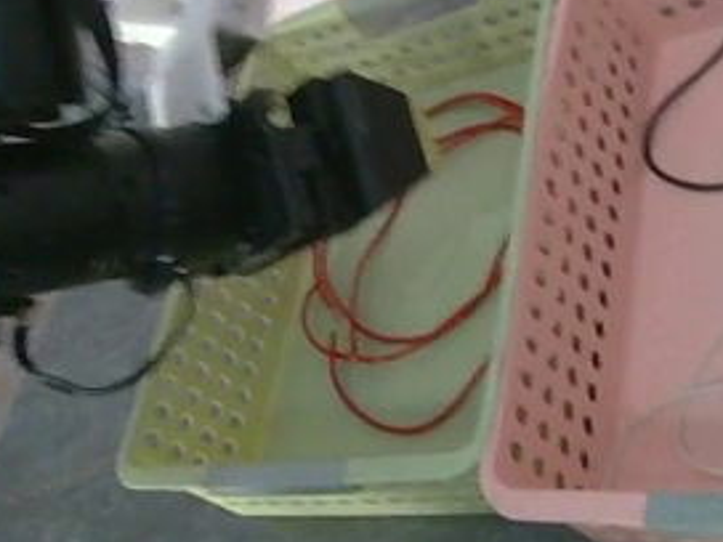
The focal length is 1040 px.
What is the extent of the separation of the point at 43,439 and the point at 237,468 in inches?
11.77

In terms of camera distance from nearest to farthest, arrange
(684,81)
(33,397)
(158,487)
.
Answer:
(158,487) < (684,81) < (33,397)

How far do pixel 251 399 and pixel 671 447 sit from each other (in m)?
0.235

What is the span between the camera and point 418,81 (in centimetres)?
62.8

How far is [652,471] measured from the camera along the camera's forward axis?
1.395 feet

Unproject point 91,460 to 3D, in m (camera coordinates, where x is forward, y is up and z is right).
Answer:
(0.660, -0.119, -0.170)

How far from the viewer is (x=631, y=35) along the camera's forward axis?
0.518 meters

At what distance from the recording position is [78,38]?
0.344m

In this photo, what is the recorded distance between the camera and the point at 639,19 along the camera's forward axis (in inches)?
20.60

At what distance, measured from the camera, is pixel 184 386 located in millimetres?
536

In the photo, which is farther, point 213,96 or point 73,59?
point 213,96

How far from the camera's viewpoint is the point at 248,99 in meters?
0.392

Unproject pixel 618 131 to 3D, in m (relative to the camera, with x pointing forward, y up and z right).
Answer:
(0.495, 0.067, 0.123)

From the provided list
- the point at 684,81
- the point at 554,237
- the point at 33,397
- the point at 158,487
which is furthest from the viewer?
the point at 33,397

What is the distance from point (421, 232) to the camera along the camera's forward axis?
1.883ft

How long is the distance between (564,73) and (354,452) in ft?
0.696

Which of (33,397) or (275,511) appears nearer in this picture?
(275,511)

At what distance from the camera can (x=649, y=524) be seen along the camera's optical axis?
12.92 inches

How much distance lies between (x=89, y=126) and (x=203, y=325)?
215 millimetres

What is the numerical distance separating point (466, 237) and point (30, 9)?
284 mm

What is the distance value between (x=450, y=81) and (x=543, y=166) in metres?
0.195

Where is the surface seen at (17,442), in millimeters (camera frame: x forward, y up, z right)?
(721, -118, -238)
